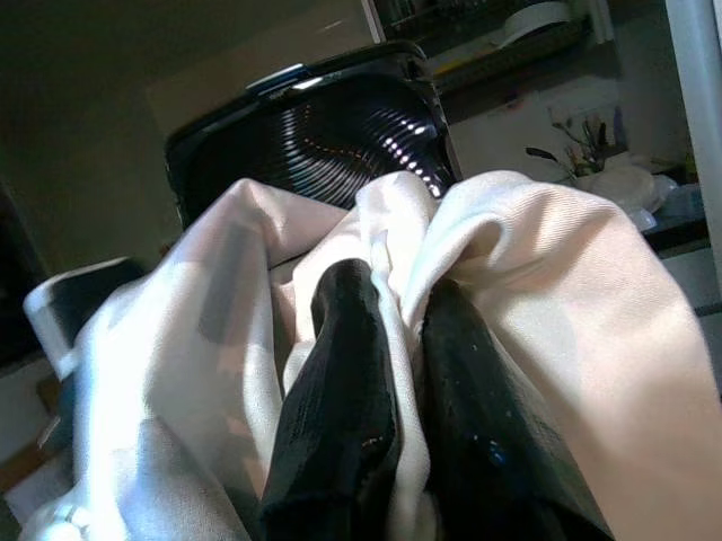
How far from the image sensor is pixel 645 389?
9.2cm

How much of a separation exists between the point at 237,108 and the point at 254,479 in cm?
70.5

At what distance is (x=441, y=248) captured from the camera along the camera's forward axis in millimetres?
80

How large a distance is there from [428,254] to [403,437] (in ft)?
0.11

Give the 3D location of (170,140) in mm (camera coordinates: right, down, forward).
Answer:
(-300, -196, 718)

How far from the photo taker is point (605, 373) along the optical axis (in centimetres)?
9.3

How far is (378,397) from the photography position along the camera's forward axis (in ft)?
0.20

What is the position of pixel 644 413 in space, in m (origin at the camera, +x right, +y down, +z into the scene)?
(0.057, 0.030, 0.091)

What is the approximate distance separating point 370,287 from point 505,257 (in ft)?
0.09

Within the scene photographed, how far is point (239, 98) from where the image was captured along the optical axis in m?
0.70

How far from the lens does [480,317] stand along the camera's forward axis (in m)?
0.08

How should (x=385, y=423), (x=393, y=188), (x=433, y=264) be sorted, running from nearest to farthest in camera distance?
(x=385, y=423)
(x=433, y=264)
(x=393, y=188)

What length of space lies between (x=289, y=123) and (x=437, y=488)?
710 mm

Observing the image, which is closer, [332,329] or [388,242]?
[332,329]

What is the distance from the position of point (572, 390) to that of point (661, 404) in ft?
0.06

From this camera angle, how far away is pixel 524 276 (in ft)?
0.30

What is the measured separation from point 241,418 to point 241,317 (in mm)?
26

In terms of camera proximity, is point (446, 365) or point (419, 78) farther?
point (419, 78)

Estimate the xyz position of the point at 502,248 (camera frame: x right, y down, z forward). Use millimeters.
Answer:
(26, -3, 83)

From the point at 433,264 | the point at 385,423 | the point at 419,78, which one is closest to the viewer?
the point at 385,423

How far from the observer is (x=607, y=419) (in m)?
0.09

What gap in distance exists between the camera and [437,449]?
0.202ft

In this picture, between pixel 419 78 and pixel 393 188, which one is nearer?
pixel 393 188
